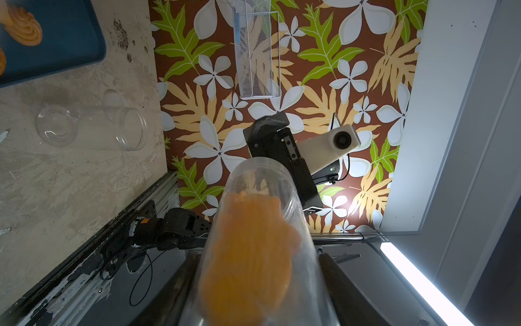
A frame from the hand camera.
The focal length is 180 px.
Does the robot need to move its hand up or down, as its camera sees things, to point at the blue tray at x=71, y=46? up
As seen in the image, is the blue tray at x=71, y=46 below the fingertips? no
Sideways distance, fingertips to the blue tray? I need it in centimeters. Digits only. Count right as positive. -30.9
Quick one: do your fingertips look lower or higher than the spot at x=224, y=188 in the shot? lower
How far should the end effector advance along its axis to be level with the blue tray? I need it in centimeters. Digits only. 28.5
